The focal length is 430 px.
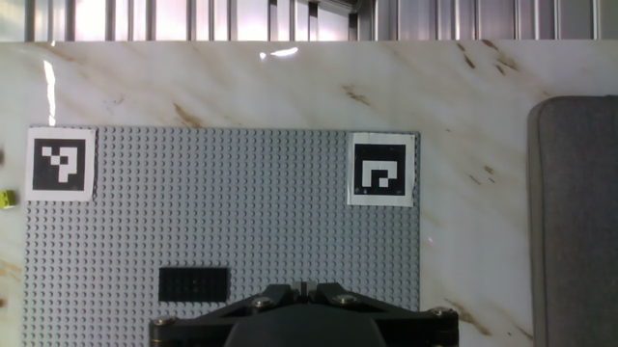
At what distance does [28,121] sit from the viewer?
428 millimetres

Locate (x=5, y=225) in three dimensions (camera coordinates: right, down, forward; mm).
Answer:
(-298, 54, 424)

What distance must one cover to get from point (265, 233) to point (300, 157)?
0.082m

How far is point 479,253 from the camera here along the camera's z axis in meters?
0.423

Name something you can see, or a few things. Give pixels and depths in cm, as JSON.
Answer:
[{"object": "grey studded plate", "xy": [241, 222], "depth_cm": 42.4}, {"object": "black brick", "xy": [193, 283], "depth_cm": 41.8}]

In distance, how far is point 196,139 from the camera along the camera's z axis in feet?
1.393

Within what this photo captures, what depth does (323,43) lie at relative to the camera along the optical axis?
431mm

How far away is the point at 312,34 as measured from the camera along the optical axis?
1.429ft

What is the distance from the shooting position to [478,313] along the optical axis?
421mm

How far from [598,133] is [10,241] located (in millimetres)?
567

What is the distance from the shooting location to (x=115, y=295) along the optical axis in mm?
422

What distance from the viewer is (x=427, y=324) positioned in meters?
0.127

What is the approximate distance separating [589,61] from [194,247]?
42.7cm

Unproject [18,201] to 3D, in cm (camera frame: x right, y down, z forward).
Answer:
(-28.5, 3.1, 42.5)

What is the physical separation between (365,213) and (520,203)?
15.1 cm
